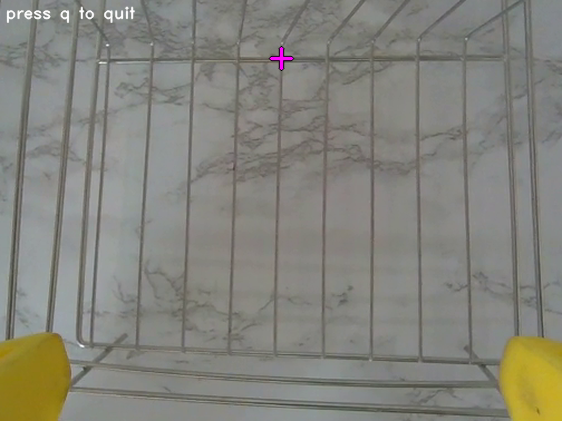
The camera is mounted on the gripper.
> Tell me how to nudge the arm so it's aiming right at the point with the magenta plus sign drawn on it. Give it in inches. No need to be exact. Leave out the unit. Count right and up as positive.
+0, +1
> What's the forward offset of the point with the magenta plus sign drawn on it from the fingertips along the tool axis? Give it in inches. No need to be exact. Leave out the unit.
10
